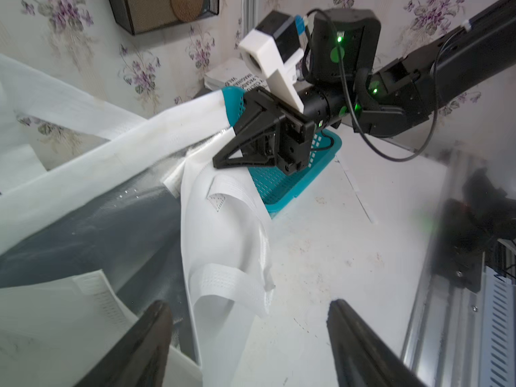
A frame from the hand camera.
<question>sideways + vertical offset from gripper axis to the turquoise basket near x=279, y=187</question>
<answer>right by 65 millimeters, down by 163 millimeters</answer>
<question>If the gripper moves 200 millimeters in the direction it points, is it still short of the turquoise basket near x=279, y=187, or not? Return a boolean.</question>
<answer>true</answer>
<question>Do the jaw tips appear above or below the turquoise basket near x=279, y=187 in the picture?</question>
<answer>below</answer>
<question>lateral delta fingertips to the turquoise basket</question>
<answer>right by 65 millimeters</answer>
